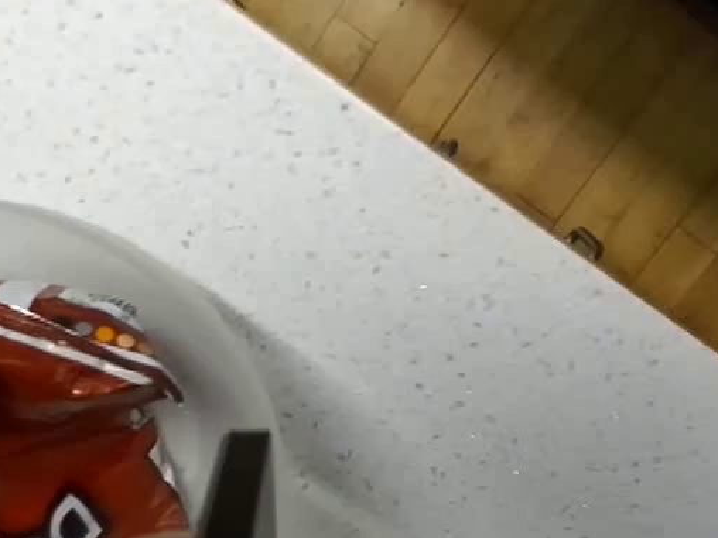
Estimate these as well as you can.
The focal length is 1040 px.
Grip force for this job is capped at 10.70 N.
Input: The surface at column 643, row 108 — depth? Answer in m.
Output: 1.153 metres
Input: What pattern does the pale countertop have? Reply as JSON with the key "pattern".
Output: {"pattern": "speckled"}
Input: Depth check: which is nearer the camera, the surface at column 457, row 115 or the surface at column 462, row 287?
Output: the surface at column 462, row 287
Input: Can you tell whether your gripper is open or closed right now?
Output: No, too little of the gripper is in view to tell whether it is open or closed.
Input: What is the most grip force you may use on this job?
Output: 10.70 N
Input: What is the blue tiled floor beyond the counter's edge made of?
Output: It isn't blue tile; it looks like brown wood planks.
